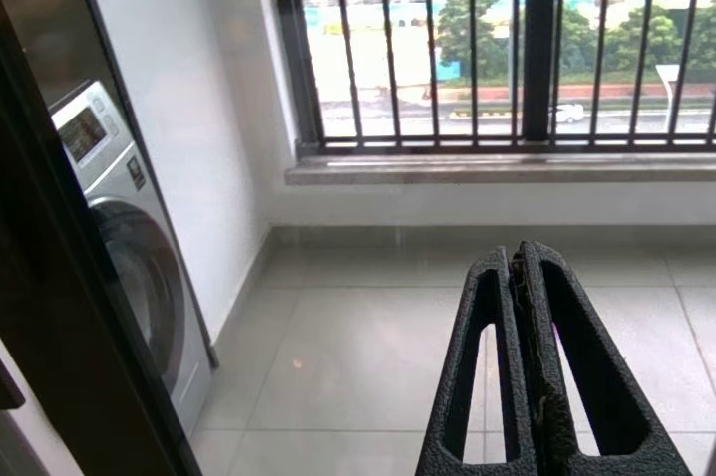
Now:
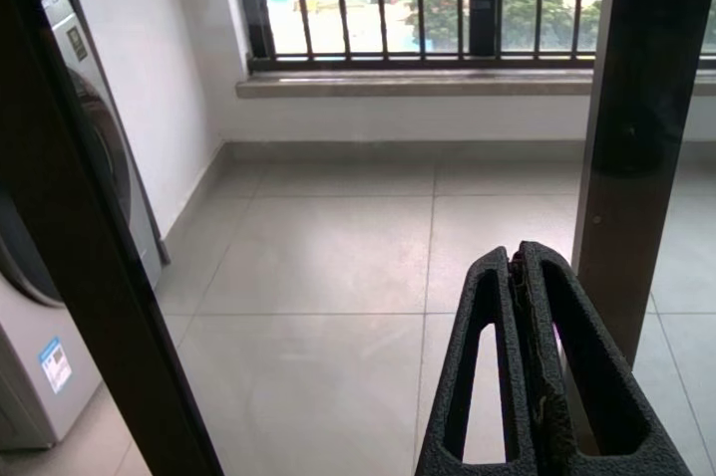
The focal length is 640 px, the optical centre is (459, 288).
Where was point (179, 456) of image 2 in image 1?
out of view
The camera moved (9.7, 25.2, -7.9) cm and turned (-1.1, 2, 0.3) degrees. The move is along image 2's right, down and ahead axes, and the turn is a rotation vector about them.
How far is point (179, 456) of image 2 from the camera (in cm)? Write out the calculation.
Match in image 1: out of view, so can't triangulate
Depth by eye ≈ 85.4 cm
